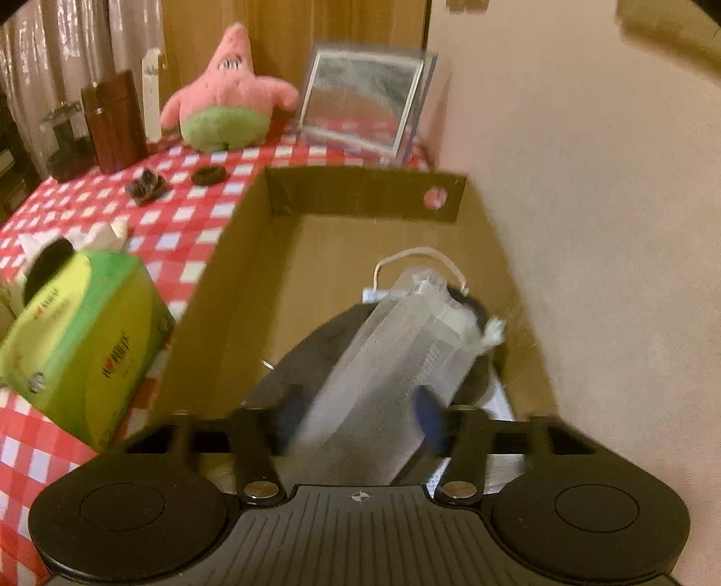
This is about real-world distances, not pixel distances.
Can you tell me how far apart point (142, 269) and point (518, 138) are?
0.965 feet

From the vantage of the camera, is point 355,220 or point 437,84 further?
point 437,84

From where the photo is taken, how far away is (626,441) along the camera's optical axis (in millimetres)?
104

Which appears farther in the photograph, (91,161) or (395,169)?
(91,161)

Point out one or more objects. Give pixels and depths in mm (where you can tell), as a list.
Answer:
- dark pouch (324, 343): 205 mm
- shallow cardboard box (361, 199): 344 mm
- white mesh bag (405, 343)
- green tissue box (89, 328): 163 mm
- pink star plush (225, 104): 419 mm

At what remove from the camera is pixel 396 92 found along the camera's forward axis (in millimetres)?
384

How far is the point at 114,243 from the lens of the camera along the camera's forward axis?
314mm

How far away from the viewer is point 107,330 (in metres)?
0.179

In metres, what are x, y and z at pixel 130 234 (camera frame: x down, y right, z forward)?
(-0.099, -0.289, 0.352)

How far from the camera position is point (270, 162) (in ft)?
1.506

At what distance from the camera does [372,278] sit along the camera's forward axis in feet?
0.991

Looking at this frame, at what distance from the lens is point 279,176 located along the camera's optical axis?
0.324m

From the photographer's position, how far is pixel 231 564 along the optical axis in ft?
0.116

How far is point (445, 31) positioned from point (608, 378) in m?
0.494

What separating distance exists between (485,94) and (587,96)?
0.544ft

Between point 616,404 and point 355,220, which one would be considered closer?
point 616,404

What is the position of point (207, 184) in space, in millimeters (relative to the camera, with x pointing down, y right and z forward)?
(-180, -210, 417)

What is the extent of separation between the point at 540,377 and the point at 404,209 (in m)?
0.238
